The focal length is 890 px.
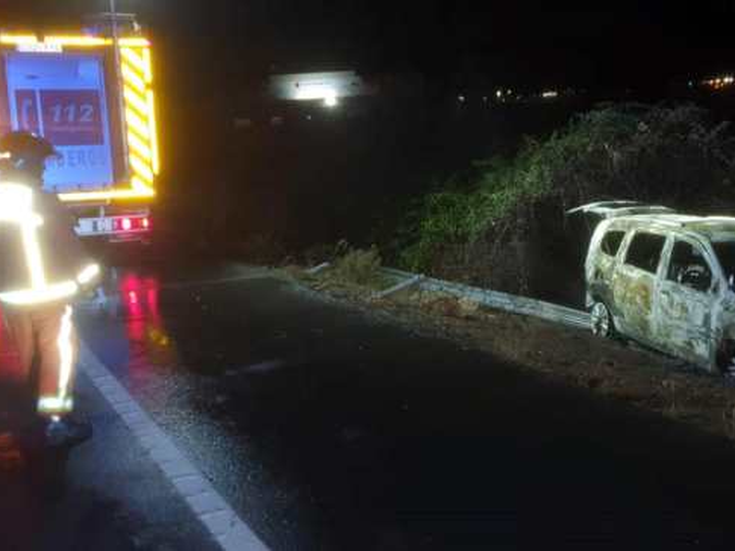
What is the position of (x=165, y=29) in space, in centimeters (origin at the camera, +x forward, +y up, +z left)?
(3207, 871, 711)

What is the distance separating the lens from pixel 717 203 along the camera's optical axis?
12.7 m

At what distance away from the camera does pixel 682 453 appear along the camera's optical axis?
206 inches

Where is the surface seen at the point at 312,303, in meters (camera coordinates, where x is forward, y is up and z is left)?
(10.55, -0.33, 0.64)

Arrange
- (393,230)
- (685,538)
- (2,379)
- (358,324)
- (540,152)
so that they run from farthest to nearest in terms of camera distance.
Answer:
(393,230), (540,152), (358,324), (2,379), (685,538)

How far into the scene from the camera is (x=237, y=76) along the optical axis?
36.0 meters

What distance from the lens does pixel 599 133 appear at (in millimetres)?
12824

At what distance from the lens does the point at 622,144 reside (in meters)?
12.8

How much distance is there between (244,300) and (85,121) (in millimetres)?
3001

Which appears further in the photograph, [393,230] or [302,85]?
[302,85]

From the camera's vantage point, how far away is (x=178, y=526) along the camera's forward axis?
4.57 meters

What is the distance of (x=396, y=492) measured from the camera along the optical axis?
4878 millimetres

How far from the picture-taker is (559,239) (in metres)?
13.1

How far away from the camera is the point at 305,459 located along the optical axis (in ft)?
17.9

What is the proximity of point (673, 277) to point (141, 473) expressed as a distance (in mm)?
5221

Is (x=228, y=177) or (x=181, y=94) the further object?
(x=181, y=94)

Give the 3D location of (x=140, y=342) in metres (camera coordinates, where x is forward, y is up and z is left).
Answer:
(8.81, -0.65, 2.20)

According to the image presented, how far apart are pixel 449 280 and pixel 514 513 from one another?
27.0 ft

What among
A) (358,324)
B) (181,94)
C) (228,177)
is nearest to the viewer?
(358,324)

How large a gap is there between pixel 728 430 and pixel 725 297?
217cm

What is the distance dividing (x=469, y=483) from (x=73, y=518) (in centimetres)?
211

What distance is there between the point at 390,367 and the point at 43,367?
2.83 m

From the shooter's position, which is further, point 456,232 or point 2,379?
point 456,232
